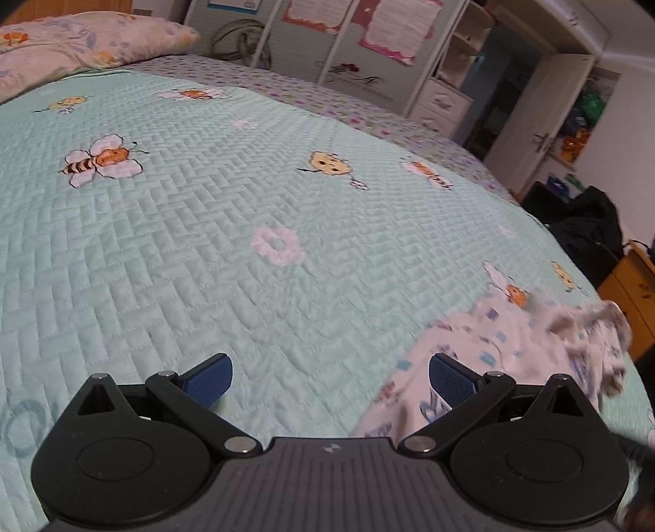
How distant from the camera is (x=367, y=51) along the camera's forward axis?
1776 millimetres

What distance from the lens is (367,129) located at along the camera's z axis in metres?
0.831

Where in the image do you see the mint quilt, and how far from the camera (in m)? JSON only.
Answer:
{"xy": [205, 225], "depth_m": 0.255}

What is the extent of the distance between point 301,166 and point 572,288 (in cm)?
62.5

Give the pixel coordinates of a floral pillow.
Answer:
(82, 45)

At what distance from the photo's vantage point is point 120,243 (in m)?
0.203

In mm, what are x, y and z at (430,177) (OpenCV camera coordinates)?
(231, -244, 653)

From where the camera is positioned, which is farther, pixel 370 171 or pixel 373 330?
pixel 370 171

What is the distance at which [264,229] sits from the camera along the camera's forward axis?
283mm

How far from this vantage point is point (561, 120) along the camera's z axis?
1742 mm

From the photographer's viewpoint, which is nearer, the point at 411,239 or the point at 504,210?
the point at 411,239

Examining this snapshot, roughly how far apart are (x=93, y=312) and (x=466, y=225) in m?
0.555

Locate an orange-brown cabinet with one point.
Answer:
(631, 282)

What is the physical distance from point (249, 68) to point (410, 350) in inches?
58.23

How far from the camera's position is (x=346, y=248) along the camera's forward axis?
0.308 metres

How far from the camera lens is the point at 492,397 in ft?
0.260

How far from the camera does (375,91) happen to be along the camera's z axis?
1.988 meters

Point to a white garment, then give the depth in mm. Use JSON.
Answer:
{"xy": [532, 340], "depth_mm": 270}

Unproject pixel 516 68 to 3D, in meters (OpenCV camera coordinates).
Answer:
(2.328, -2.694, 2.596)

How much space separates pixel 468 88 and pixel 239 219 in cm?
457.3

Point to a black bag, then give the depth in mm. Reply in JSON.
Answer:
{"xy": [586, 225], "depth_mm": 1162}

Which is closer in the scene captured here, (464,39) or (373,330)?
(373,330)
